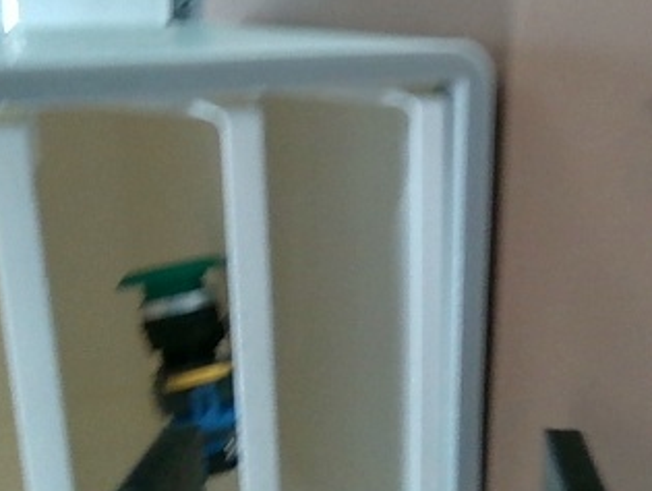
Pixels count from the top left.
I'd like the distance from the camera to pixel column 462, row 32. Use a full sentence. From the viewpoint of this photo, pixel column 462, row 32 is 29.6 cm away.
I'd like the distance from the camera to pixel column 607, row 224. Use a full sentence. From the viewpoint of this photo, pixel column 607, row 224 is 23.3 cm away.
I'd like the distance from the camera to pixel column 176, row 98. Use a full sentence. From the viewpoint of this photo, pixel column 176, row 98 is 23.6 cm away.
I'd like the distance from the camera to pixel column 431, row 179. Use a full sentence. From the viewpoint of this photo, pixel column 431, row 179 is 28.5 cm away.
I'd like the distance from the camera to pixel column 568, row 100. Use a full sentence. From the viewpoint of this photo, pixel column 568, row 100 is 24.3 cm away.
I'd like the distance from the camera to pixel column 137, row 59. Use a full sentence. From the viewpoint of this photo, pixel column 137, row 59 is 23.2 cm away.
